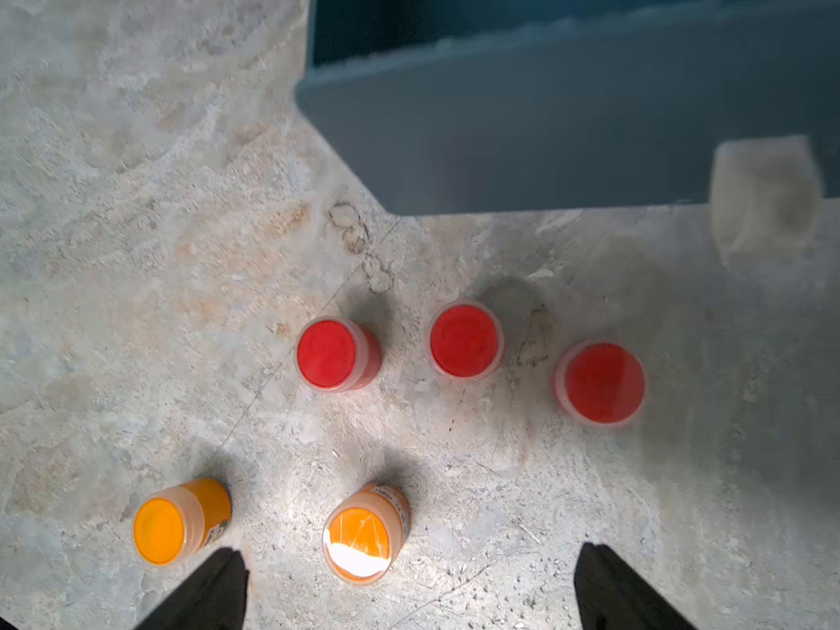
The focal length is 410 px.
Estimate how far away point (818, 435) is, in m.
0.168
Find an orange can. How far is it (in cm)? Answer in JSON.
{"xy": [183, 517], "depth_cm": 19.5}
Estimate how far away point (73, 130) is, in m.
0.276
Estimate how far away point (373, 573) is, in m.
0.170
